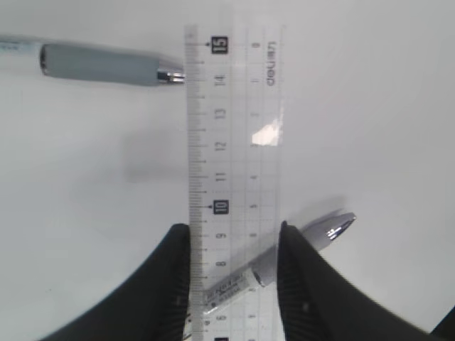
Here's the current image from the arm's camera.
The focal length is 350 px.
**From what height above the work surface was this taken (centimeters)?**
14.4 centimetres

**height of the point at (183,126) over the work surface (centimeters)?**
0.0 centimetres

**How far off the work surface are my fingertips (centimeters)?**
4.4 centimetres

